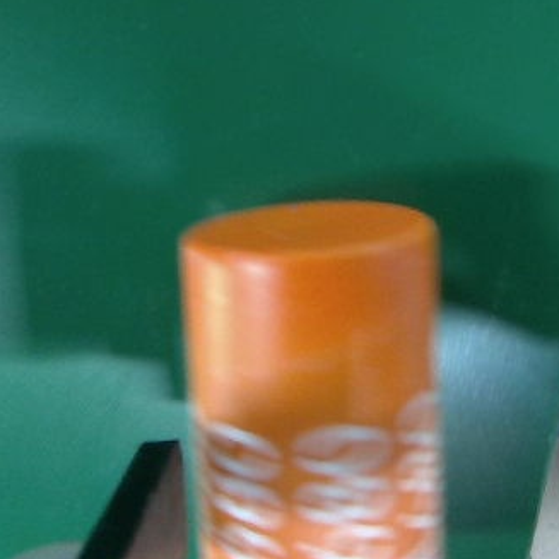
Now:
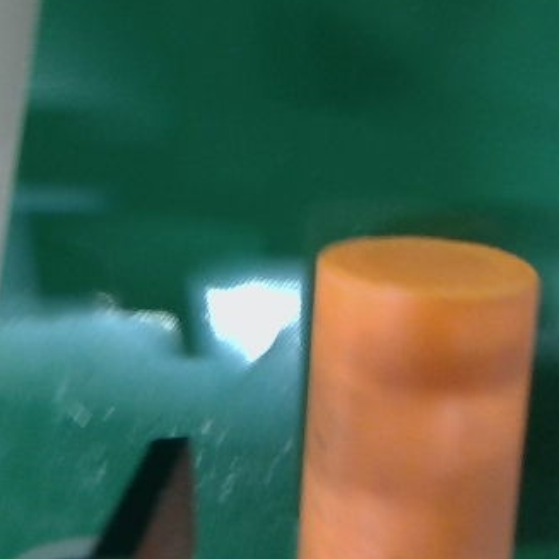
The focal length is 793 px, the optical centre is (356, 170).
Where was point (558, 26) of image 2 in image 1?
out of view
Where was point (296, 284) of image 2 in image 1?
moved
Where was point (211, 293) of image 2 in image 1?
moved
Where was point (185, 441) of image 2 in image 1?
on the gripper
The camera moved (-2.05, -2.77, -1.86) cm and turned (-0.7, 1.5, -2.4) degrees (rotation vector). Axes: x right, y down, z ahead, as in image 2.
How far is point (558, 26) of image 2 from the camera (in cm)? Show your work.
Same point in image 1: out of view, so can't triangulate
Estimated depth ≈ 17.0 cm
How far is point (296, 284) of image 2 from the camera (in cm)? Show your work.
Same point in image 1: it moved, so can't triangulate
Estimated depth ≈ 17.5 cm
